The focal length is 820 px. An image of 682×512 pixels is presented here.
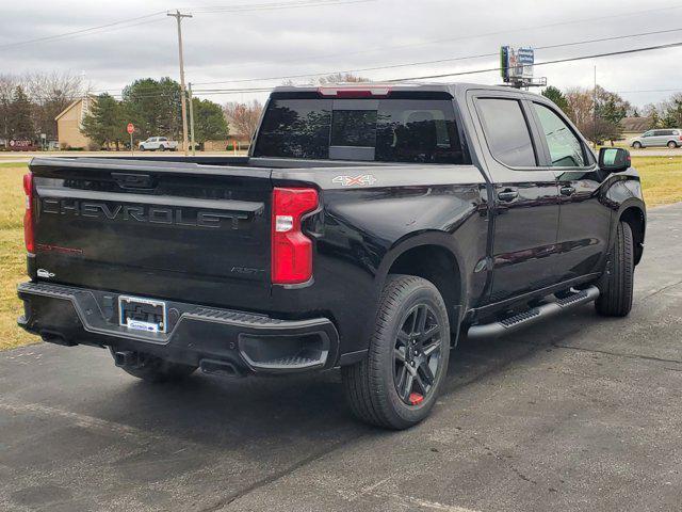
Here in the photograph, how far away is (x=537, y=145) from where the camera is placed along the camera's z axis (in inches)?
227

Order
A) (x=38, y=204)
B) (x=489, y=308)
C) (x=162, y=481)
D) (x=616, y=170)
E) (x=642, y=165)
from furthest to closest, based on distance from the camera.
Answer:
(x=642, y=165)
(x=616, y=170)
(x=489, y=308)
(x=38, y=204)
(x=162, y=481)

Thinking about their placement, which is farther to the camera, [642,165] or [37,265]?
[642,165]

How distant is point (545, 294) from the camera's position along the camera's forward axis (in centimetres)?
592

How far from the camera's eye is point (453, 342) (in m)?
4.98

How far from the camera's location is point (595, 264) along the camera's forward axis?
6516 mm

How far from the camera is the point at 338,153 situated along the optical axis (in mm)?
5523

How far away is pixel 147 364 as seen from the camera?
16.1ft

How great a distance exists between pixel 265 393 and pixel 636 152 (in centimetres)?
5839

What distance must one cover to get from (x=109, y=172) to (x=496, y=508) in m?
2.42

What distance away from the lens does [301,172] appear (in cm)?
371

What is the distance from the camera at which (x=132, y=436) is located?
171 inches

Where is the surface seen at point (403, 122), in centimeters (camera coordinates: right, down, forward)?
(40, -86, 529)

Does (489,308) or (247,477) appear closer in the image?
(247,477)

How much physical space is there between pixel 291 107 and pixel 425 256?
169 centimetres

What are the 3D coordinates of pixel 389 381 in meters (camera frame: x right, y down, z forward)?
(0.25, 0.64, 4.21)

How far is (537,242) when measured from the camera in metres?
5.56

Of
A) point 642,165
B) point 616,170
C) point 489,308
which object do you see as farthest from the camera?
point 642,165

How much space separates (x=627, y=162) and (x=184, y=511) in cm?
461

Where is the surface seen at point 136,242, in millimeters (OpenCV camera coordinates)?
(-1006, -66, 4035)

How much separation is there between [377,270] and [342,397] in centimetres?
122

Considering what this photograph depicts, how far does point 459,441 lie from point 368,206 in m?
1.31

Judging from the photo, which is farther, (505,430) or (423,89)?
(423,89)
